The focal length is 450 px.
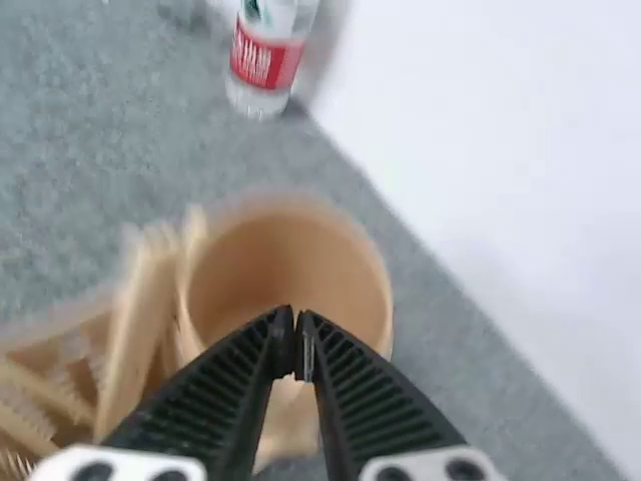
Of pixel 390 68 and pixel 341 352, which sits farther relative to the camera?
pixel 390 68

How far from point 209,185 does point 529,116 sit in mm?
267

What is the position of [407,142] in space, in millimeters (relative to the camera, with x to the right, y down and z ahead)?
(82, -85, 412)

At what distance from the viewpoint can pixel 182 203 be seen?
1.305 ft

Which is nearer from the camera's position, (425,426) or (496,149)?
(425,426)

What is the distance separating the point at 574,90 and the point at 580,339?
0.653 feet

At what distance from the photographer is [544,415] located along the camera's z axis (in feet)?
1.280

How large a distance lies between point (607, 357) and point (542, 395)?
0.067 m

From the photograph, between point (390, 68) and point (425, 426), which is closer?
point (425, 426)

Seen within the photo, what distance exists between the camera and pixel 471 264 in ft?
1.374

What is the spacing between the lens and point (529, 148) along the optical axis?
1.079 feet

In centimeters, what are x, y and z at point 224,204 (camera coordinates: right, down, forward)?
(-8.2, -2.8, 41.1)

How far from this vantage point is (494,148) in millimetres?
349

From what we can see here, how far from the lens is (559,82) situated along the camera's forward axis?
0.971ft

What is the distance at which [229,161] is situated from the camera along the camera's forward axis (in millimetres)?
438

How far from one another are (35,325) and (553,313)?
39.5cm

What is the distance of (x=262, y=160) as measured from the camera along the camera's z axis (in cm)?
45.1

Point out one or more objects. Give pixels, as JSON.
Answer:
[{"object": "paper cups", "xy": [299, 252]}]
